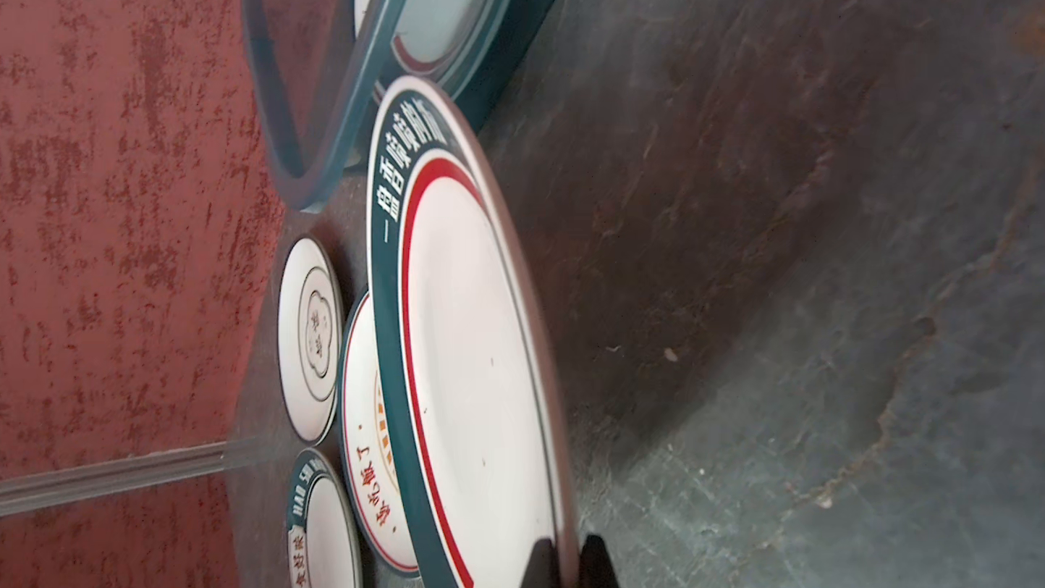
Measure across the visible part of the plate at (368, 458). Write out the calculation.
Real size ≈ 16.5 cm
Edges: (347, 328), (390, 567)
Size in pixels = √((390 - 347)² + (567 - 328)²) = 243 px
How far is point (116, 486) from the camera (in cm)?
78.0
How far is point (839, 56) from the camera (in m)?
0.143
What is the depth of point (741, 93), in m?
0.165
